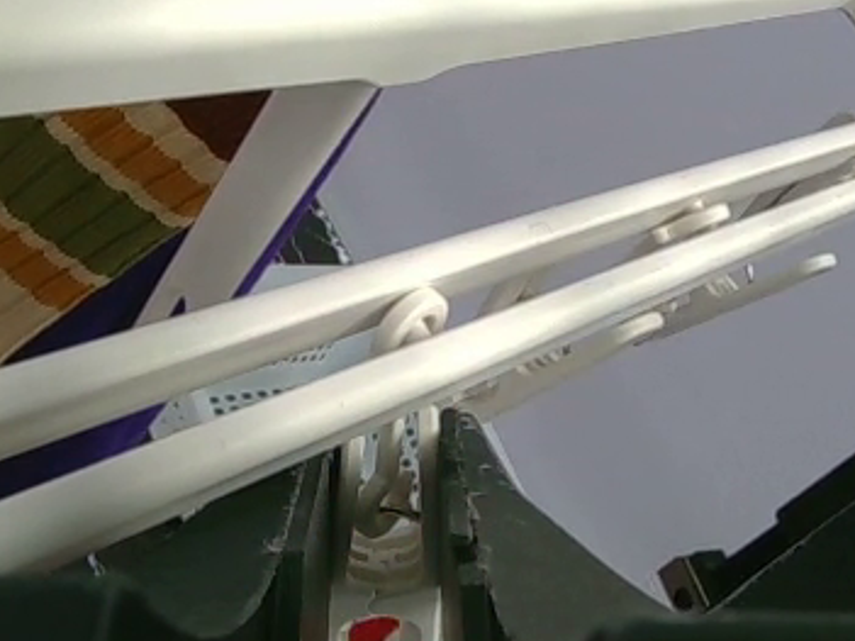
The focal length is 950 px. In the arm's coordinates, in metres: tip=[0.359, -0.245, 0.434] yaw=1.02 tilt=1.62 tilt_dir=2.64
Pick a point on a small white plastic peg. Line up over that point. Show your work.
Small white plastic peg: pixel (390, 534)
Going straight down, the gripper lands at: (391, 434)
Error right in the picture: about -0.005 m
Error up in the picture: about -0.023 m
Picture right, in the arm's axes = (cos(yaw), sin(yaw)) = (cos(1.02), sin(1.02)) = (0.523, 0.852)
Picture up, in the arm's axes = (-sin(yaw), cos(yaw)) = (-0.852, 0.523)
Move = error right * picture right + error up * picture up = -0.005 * (0.523, 0.852) + (-0.023) * (-0.852, 0.523) = (0.017, -0.016) m
New position = tip + move = (0.359, -0.245) + (0.017, -0.016) = (0.376, -0.261) m
Distance to move = sqrt(0.017^2 + (-0.016)^2) = 0.023 m
Lined up already (within 0.02 m)? 0.023 >= 0.02, so no
